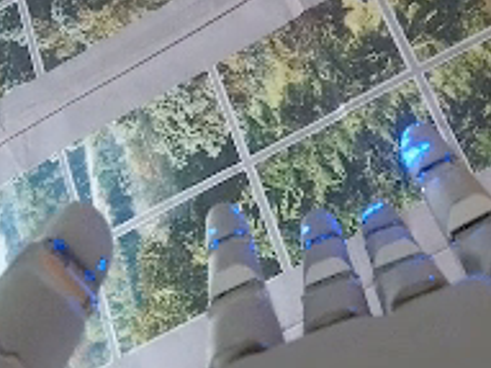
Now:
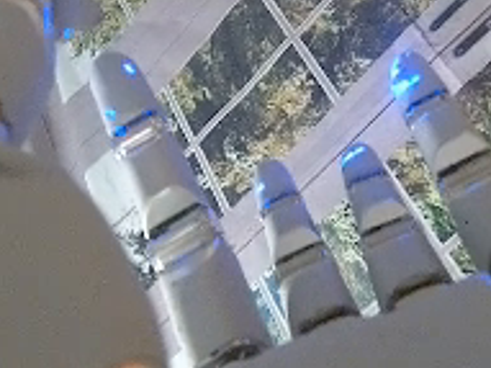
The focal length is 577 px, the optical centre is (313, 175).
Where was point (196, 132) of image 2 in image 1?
out of view
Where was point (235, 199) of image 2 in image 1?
[51, 64]
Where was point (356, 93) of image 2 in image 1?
out of view
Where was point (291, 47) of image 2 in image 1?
out of view
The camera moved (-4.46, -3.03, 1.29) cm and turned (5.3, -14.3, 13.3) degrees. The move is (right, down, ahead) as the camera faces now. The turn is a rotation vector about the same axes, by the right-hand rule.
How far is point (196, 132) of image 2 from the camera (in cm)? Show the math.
Same point in image 1: out of view, so can't triangulate
Estimated depth ≈ 80.8 cm
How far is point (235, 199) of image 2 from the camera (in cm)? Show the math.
Same point in image 1: (51, 64)
Lens distortion: small, but non-square pixels can throw off triangulation
Estimated depth ≈ 74.9 cm
